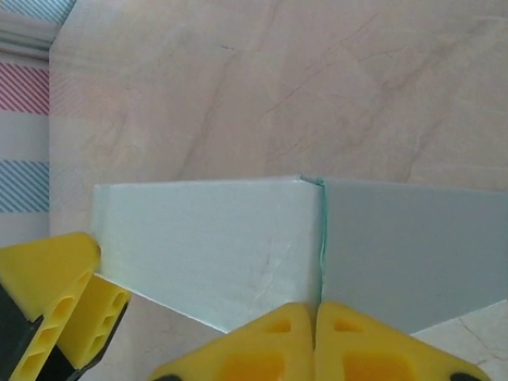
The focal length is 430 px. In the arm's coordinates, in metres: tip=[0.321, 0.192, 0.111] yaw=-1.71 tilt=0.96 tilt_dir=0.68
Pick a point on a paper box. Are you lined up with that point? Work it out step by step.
Paper box: at (412, 255)
Going straight down, the gripper lands at: (412, 304)
Offset right in the image: about 0.003 m
Offset up in the image: about 0.014 m
Image right, in the arm's axes = (cos(yaw), sin(yaw)) = (cos(-1.71), sin(-1.71)) = (-0.139, -0.990)
Image up, in the arm's axes = (-sin(yaw), cos(yaw)) = (0.990, -0.139)
Move = offset right * image right + offset up * image up = 0.003 * (-0.139, -0.990) + 0.014 * (0.990, -0.139) = (0.013, -0.005) m
Goal = tip + move = (0.321, 0.192) + (0.013, -0.005) = (0.334, 0.187) m
Distance to move = sqrt(0.013^2 + (-0.005)^2) = 0.014 m
Lined up (within 0.02 m)? 0.014 < 0.02, so yes
